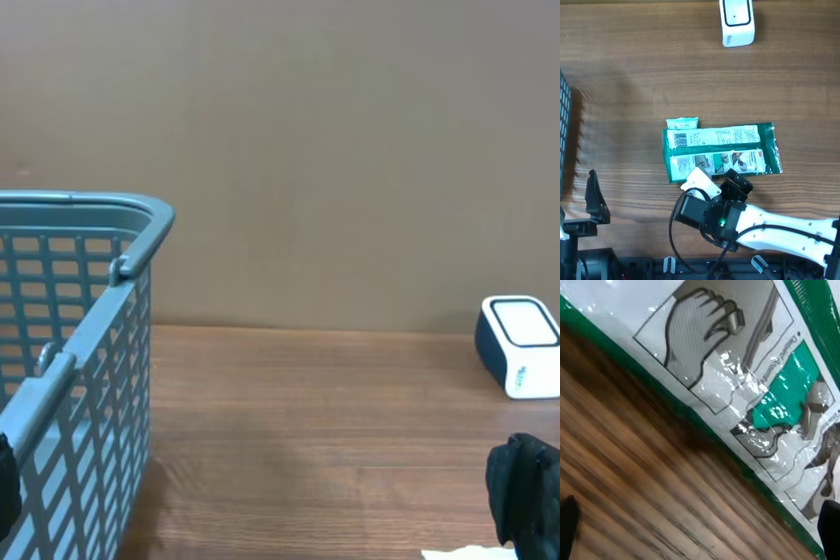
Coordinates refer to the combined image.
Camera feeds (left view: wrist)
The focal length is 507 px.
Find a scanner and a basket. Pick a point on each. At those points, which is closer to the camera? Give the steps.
Scanner: pixel (526, 345), depth ≈ 62.3 cm
Basket: pixel (73, 358), depth ≈ 22.0 cm
Depths: 22.0 < 62.3
Closer: basket
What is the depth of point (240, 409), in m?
0.614
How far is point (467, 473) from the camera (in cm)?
52.2
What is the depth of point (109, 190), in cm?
71.6
